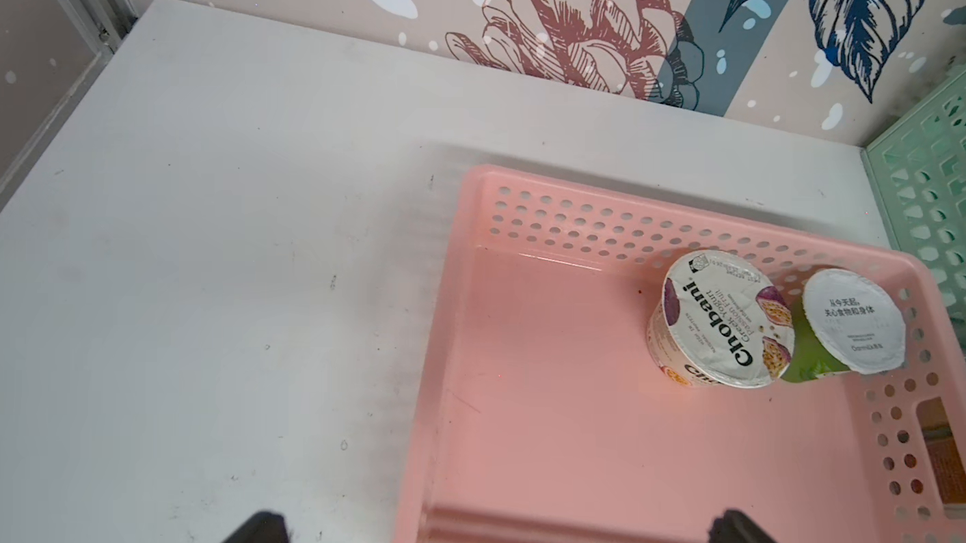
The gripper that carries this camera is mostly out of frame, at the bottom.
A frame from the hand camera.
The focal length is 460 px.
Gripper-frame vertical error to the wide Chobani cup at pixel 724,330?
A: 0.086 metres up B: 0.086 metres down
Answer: B: 0.086 metres down
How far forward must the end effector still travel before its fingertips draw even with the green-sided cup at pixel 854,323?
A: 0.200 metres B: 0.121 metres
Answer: A: 0.200 metres
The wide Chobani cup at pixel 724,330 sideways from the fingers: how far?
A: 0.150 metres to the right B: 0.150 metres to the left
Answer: A: 0.150 metres to the right
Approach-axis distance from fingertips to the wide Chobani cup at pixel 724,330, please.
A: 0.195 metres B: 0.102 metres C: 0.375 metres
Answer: A: 0.195 metres
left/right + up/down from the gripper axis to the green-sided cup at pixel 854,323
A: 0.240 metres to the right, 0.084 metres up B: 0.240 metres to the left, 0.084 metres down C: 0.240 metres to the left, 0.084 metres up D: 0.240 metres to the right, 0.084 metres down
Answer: D: 0.240 metres to the right, 0.084 metres down
